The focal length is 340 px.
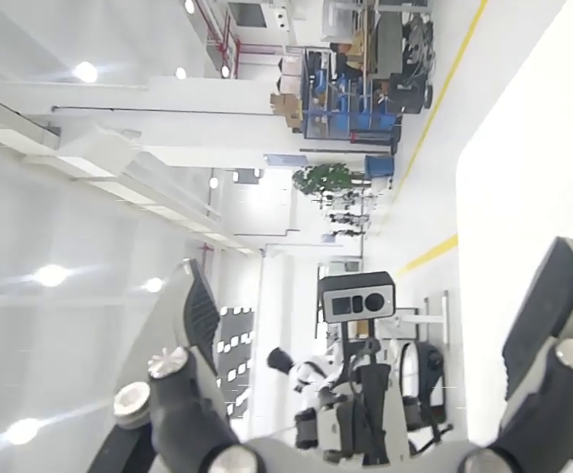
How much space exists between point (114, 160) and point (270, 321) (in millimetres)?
4031

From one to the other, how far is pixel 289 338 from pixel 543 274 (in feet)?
24.628

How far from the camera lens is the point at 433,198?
3136 millimetres

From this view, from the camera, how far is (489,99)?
1890 mm

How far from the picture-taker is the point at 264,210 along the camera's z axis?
7.784 m

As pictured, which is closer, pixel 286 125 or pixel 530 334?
pixel 530 334

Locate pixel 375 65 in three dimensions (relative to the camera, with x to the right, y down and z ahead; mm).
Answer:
(1013, -1933, 3674)

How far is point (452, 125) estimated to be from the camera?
8.547ft

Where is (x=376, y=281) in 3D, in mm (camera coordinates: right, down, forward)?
(78, 38, 278)

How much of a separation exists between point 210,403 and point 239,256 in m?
8.050

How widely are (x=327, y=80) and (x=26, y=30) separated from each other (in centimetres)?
395.2

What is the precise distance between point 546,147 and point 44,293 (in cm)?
600.4

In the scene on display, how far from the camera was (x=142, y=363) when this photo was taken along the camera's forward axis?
0.095 meters

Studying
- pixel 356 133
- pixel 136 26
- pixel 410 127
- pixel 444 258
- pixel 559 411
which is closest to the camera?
pixel 559 411

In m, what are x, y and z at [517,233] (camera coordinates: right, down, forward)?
(0.292, -0.004, 0.375)

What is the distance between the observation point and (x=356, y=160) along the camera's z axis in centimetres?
533.0

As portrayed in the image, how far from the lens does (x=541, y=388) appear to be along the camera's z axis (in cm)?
5.9

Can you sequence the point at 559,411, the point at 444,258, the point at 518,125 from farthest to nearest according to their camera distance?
the point at 444,258 > the point at 518,125 > the point at 559,411

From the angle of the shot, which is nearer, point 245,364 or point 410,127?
point 410,127

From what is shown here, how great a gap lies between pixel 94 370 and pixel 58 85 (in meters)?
4.099

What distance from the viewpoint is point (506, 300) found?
1.304ft

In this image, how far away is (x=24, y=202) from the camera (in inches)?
209.79

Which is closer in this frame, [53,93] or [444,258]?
[444,258]
